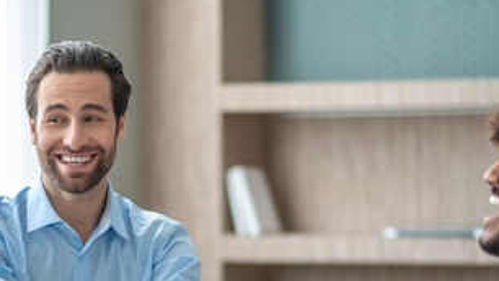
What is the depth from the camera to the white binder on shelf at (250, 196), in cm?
530.9
